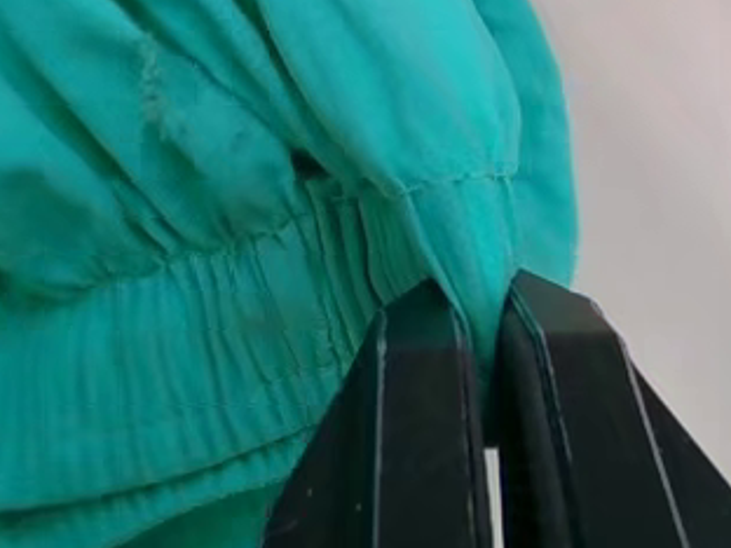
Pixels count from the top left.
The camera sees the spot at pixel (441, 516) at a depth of 6 centimeters.
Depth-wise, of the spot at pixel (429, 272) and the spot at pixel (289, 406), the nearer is the spot at pixel (429, 272).
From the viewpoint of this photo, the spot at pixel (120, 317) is 13 centimeters away.
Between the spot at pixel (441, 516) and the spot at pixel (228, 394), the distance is 6 centimeters.
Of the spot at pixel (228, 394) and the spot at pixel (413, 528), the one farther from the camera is the spot at pixel (228, 394).
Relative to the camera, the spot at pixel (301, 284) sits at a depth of 12 centimeters.
